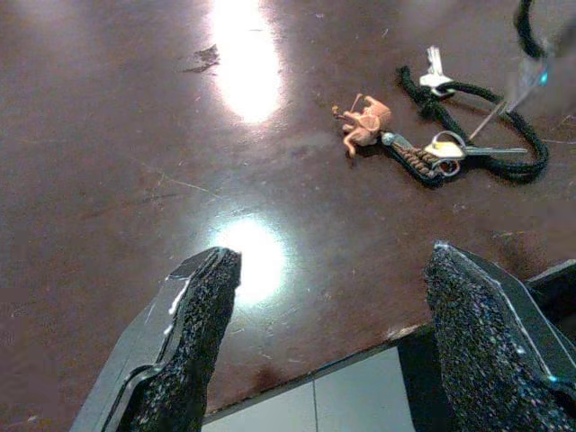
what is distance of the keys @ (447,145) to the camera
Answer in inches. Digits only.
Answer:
7.8
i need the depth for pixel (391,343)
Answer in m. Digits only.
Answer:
0.144
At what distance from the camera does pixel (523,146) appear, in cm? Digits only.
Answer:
19.7
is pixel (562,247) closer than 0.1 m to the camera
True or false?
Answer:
false
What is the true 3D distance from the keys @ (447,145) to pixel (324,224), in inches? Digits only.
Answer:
3.3
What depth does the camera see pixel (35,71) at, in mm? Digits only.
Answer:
294
